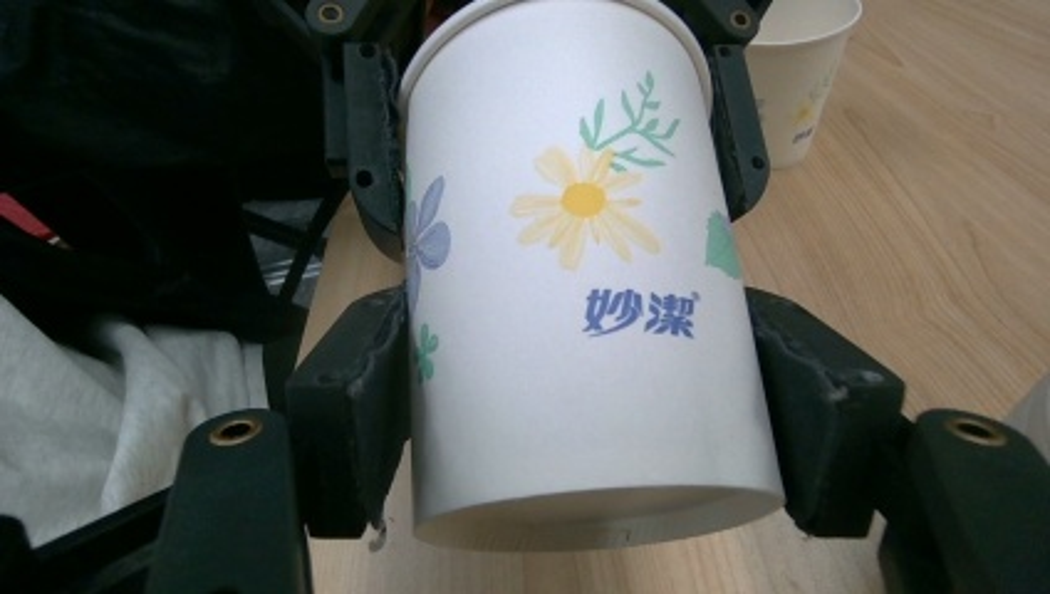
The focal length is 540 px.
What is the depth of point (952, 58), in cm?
35.7
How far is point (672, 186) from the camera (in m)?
0.08
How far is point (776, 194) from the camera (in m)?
0.30
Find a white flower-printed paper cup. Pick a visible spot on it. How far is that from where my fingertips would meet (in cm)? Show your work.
Where the fingertips would meet: at (566, 328), depth ≈ 11.2 cm
White flower-printed paper cup: at (583, 285), depth ≈ 6.8 cm
Forward = object depth − fingertip depth = 6.8 − 11.2 = -4.4 cm
Right of the fingertips ≈ -0.1 cm
Down from the fingertips ≈ -0.8 cm
Distance = √(forward² + right² + down²) = √((-4.4)² + (-0.1)² + (-0.8)²) = 4.5 cm
